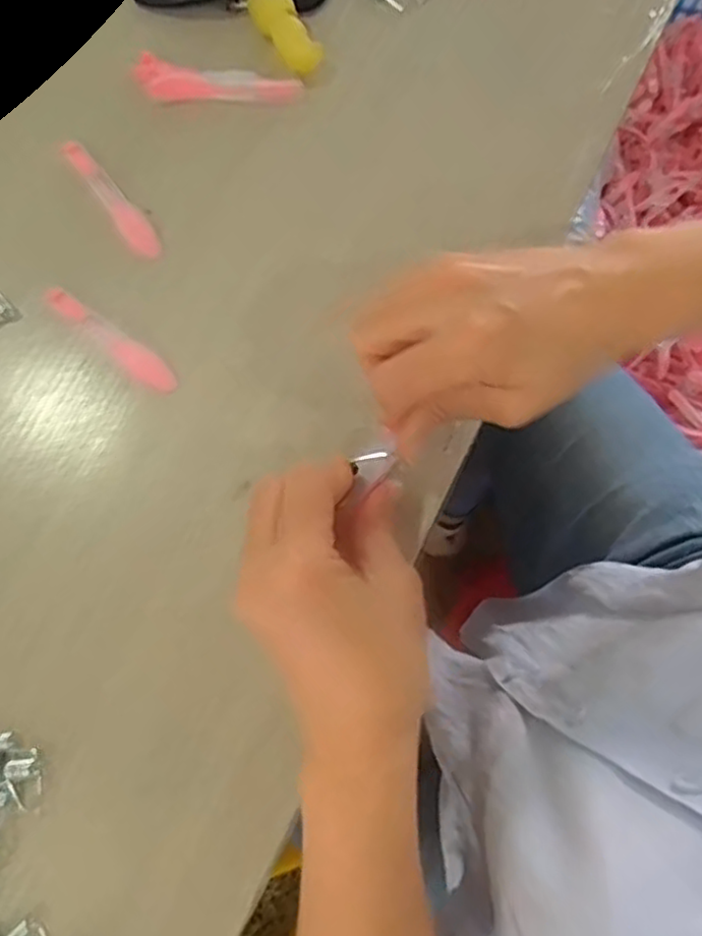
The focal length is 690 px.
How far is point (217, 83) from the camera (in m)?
0.366
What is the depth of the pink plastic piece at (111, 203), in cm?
35.6
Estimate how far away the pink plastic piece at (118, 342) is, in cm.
34.2
